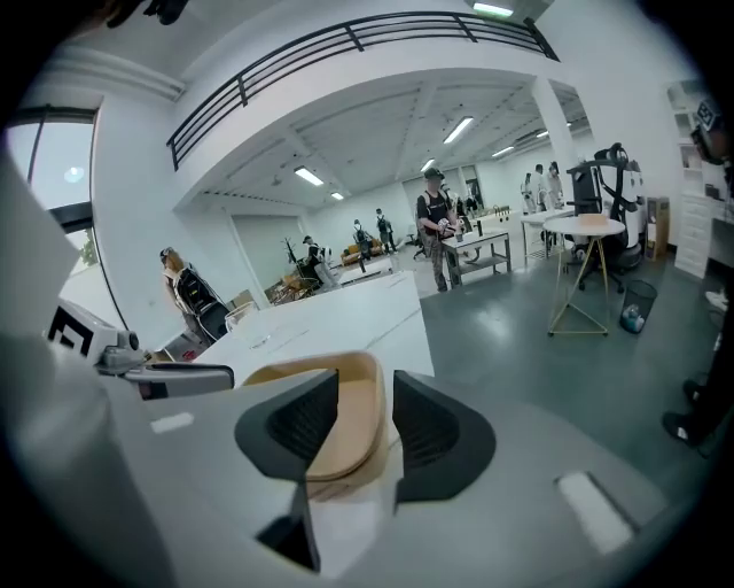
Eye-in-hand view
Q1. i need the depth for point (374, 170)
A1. 4.62 m

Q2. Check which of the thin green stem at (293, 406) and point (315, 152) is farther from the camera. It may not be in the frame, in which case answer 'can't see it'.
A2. can't see it

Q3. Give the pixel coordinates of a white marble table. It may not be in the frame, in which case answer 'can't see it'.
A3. (345, 314)

